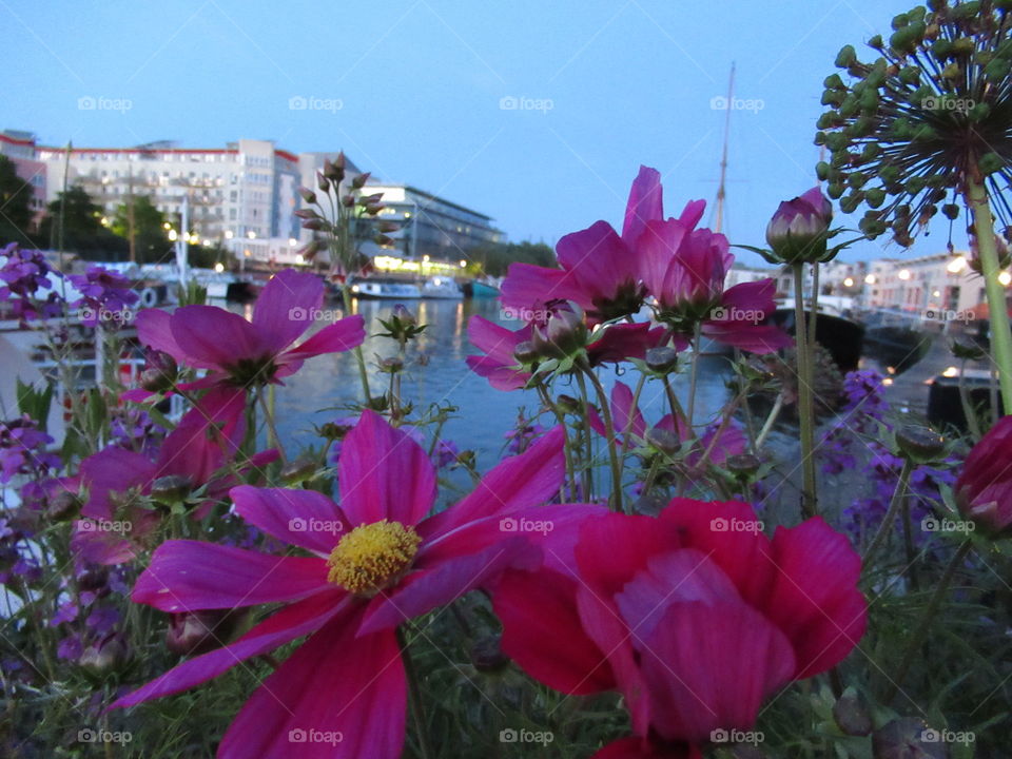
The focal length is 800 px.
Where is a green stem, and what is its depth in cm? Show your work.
Position in the image: (804, 394)
Endpoints: (798, 264), (811, 514)
Size in pixels = √((811 - 798)² + (514 - 264)²) = 250 px
True size ≈ 7.6 cm
Distance from the camera = focal length × true size / size in pixels = 800 × 7.6 / 250 = 24.3 cm
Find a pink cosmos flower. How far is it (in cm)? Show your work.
Position in the image: (251, 338)
Endpoints: (143, 343), (361, 322)
Size in pixels = √((361 - 143)² + (343 - 322)²) = 219 px
True size ≈ 7.1 cm
Distance from the camera = focal length × true size / size in pixels = 800 × 7.1 / 219 = 25.9 cm
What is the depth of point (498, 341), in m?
0.279
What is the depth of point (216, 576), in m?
0.199
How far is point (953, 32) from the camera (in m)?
0.361
